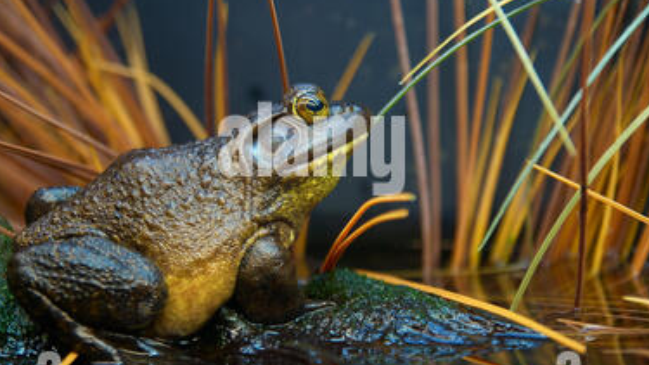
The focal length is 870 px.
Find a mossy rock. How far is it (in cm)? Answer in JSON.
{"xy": [369, 326], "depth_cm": 33.8}
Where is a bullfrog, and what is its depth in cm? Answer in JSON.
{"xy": [180, 230], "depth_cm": 33.2}
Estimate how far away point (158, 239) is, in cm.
33.0
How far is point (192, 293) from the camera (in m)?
0.33
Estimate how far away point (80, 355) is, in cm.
31.9
